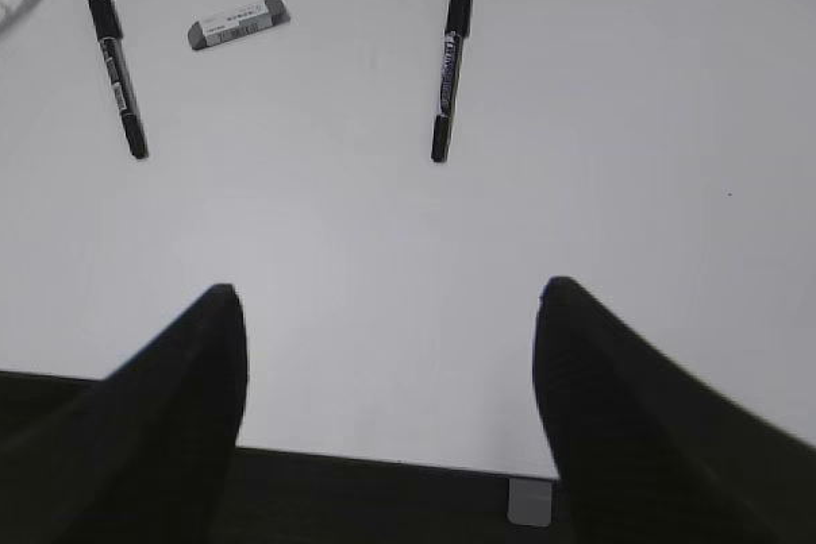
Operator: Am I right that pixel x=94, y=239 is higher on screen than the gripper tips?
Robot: Yes.
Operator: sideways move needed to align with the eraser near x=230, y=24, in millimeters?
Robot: Looks like 97 mm to the left.
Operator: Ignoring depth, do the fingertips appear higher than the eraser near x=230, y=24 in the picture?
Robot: No.
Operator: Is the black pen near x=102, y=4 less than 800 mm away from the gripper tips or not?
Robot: yes
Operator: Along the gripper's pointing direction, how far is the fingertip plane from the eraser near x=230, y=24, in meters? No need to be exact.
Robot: Still 0.33 m.
